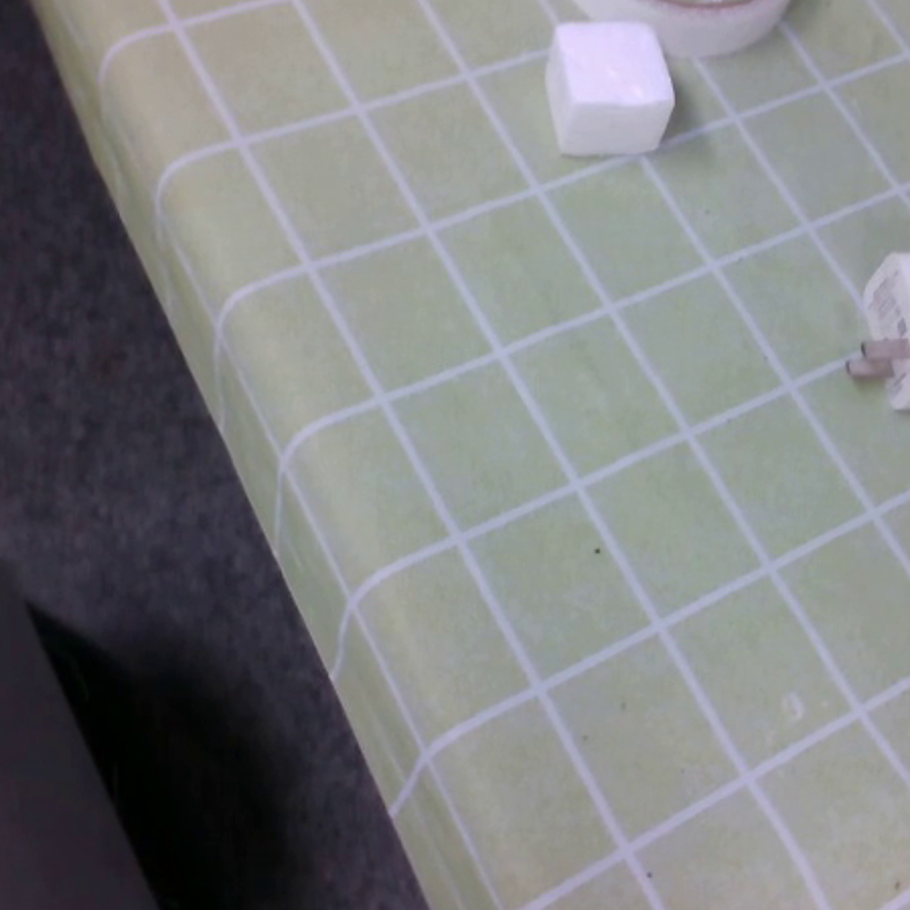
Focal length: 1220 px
What's the minimum gripper opening that fits around the white cube? Tell me briefly.
=> About 0.040 meters, judging by the image.
I'd like the distance from the camera to the white cube. Answer in a sentence.
=> It's 0.380 meters away.
